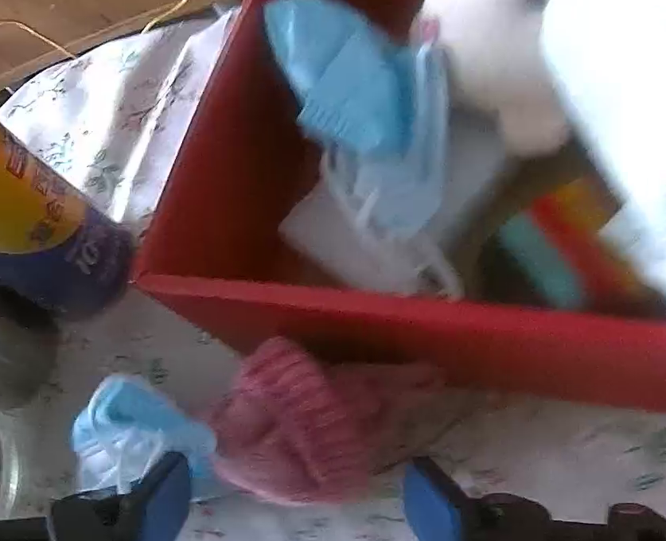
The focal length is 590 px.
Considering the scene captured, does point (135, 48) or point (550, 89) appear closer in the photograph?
point (550, 89)

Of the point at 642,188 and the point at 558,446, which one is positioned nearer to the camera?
the point at 642,188

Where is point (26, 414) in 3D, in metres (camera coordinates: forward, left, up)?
(0.263, 0.153, -0.070)

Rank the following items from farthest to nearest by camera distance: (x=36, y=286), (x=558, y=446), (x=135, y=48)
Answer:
(x=135, y=48) > (x=36, y=286) > (x=558, y=446)

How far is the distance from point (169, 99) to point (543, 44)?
0.743 feet

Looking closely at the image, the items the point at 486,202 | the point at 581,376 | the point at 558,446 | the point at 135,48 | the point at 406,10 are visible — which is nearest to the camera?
the point at 581,376

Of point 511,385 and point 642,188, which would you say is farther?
point 511,385

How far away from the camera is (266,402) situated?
0.163 meters

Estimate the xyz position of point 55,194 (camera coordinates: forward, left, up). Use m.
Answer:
(0.229, 0.115, 0.034)

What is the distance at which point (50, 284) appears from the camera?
24.0 centimetres

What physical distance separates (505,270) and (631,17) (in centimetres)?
9.7

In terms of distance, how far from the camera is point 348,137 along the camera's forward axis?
0.648ft

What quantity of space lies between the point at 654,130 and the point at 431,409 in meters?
0.130

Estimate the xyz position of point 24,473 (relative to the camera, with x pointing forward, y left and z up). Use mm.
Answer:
(248, 150, -96)

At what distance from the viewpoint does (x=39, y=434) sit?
0.838ft

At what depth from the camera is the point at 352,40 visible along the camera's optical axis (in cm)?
21.7

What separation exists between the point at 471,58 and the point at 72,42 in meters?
0.656

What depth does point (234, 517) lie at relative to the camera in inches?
8.15

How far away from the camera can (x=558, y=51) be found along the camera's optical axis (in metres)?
0.153

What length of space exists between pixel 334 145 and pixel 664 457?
0.154 metres

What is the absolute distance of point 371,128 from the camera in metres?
0.197

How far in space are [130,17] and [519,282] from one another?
0.640 metres

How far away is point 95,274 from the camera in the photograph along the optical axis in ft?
0.835
